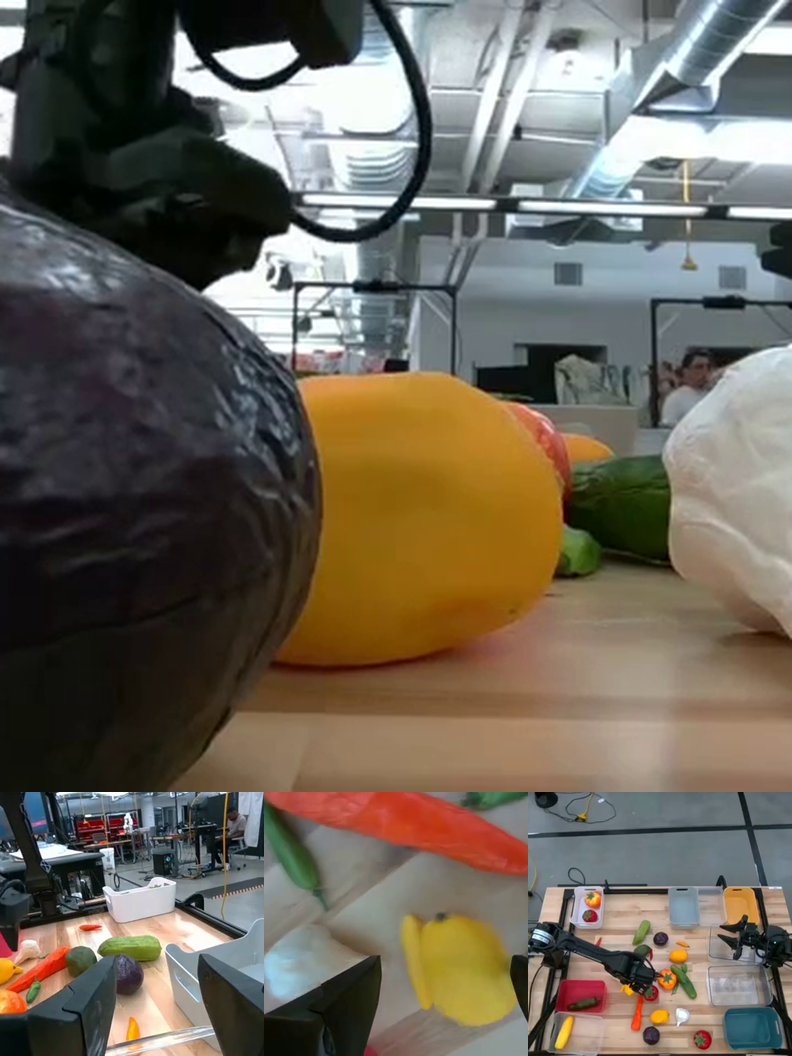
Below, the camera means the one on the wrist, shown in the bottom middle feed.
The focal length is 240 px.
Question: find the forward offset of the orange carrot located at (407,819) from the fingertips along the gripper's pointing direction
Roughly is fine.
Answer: about 2 cm

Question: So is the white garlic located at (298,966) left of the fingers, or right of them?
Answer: left

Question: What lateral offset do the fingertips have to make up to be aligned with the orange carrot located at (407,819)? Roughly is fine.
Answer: left 2 cm

